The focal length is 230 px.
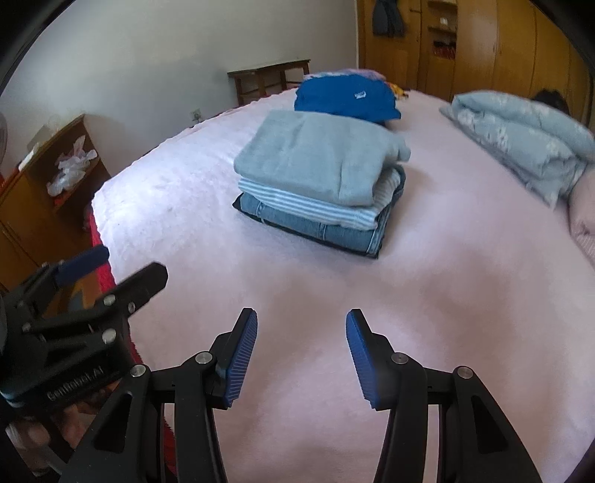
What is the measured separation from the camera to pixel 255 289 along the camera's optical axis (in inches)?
11.99

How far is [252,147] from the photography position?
0.281 metres

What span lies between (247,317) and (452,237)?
1.191ft

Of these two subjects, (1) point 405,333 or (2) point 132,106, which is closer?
(1) point 405,333

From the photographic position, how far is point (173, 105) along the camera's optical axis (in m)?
1.254

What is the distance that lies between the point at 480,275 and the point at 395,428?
0.349 meters

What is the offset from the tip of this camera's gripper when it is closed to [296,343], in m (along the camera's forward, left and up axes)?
(0.129, 0.007, -0.068)

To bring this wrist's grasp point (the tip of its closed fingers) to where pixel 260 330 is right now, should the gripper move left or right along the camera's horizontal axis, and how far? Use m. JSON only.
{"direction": "left", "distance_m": 0.051}

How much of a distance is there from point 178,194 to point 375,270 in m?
0.436

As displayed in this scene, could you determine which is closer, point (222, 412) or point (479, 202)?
point (222, 412)

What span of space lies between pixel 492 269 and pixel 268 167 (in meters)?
0.384

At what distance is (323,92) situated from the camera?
0.551 meters

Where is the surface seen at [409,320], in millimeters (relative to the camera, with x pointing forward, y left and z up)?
(259, -137, -82)

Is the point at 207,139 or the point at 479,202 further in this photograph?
the point at 207,139

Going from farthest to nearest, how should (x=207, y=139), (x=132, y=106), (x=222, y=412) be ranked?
1. (x=132, y=106)
2. (x=207, y=139)
3. (x=222, y=412)

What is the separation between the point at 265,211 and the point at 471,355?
1.170ft

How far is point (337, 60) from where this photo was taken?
2.086 m

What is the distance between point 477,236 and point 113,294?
0.482 meters

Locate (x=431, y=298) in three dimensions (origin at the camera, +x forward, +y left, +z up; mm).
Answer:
(272, -176, -59)

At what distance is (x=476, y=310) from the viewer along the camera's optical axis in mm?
250

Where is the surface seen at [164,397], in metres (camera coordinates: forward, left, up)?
(0.062, 0.051, -0.053)

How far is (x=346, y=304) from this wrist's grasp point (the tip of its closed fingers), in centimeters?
16.4

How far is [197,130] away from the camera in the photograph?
0.693 metres

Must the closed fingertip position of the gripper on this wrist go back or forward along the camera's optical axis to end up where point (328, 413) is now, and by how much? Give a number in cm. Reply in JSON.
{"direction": "forward", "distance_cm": 7.9}

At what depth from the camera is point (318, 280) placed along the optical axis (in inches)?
12.01

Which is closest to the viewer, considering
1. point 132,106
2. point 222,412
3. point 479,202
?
point 222,412

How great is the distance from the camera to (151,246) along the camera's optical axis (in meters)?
0.371
